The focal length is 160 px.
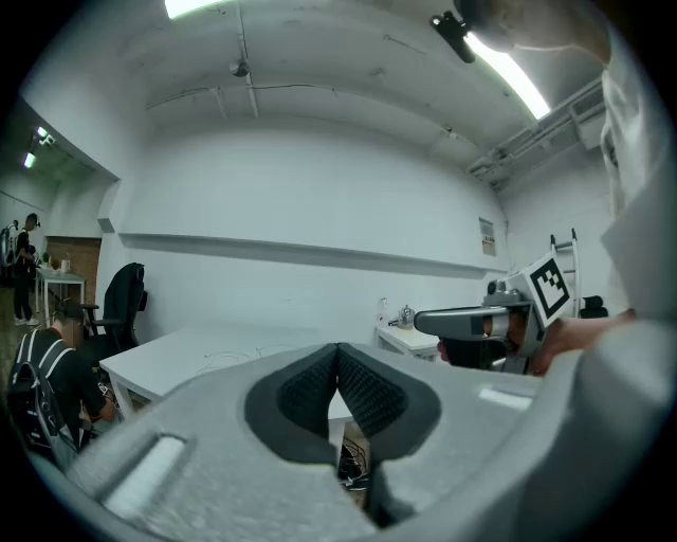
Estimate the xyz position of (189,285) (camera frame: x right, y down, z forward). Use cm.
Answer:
(-151.6, 17.3, 128.2)

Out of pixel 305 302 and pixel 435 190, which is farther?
pixel 435 190

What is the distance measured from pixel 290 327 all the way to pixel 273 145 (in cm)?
191.9

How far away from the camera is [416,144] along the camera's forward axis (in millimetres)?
1785

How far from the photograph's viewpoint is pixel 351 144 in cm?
158.3

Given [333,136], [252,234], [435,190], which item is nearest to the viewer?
[252,234]

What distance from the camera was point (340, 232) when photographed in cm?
144.7

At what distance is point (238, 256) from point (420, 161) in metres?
2.47

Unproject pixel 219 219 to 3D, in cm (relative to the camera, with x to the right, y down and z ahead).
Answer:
(-111.5, -45.9, 126.5)

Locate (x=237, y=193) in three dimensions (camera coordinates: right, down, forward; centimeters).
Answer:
(-97.7, -73.2, 131.7)

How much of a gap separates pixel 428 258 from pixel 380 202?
80.1cm

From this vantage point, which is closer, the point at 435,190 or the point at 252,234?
the point at 252,234

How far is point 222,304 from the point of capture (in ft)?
4.36

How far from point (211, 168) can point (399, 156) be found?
2202 millimetres

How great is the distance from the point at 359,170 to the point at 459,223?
1.46 metres

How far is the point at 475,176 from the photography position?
1.99 meters

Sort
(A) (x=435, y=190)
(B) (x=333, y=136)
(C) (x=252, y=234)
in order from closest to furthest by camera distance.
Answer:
1. (C) (x=252, y=234)
2. (B) (x=333, y=136)
3. (A) (x=435, y=190)

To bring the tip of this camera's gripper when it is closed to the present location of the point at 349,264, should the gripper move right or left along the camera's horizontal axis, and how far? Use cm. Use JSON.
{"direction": "right", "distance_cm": 10.6}

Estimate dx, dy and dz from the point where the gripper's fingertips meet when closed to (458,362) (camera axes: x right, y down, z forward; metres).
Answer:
(0.149, 0.069, 0.051)

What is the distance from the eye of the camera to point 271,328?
3.907ft

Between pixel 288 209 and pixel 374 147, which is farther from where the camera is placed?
pixel 374 147

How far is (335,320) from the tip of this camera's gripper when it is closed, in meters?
1.46

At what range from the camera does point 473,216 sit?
1.85 metres

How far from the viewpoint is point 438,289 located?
5.670 ft

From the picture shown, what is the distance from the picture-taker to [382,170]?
5.290ft

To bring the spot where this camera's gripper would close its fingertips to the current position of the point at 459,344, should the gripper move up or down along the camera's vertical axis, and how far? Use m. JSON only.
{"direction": "down", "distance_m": 0.041}

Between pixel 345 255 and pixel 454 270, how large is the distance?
4.778 ft
